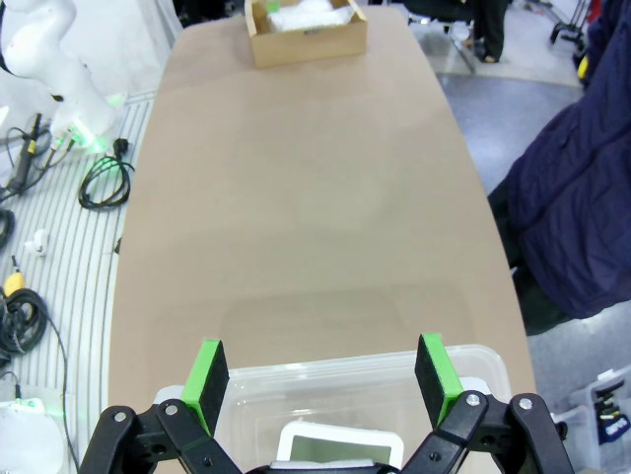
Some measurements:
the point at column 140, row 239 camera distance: 53.0 centimeters
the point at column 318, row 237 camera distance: 51.7 centimeters
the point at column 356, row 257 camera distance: 50.1 centimeters
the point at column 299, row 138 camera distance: 60.2 centimeters
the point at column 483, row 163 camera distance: 170.4 centimeters
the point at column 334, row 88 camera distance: 65.9 centimeters
